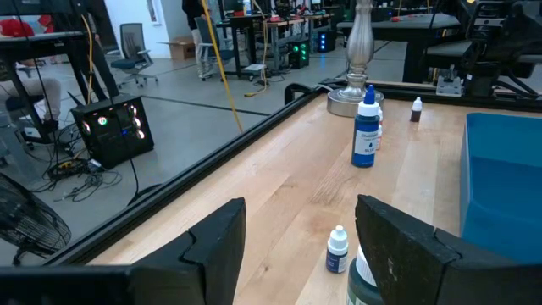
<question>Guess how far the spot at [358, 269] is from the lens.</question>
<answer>~6.2 in</answer>
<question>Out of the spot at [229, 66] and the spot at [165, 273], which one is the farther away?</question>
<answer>the spot at [229, 66]</answer>
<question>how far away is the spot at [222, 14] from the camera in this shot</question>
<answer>~128.8 in</answer>
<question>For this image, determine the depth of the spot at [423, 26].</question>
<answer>~36.1 in</answer>
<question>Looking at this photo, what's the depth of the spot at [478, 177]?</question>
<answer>~14.4 in</answer>
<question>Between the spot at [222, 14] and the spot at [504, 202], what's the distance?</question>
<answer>~139.4 in</answer>
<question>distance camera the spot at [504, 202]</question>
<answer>~12.4 in</answer>
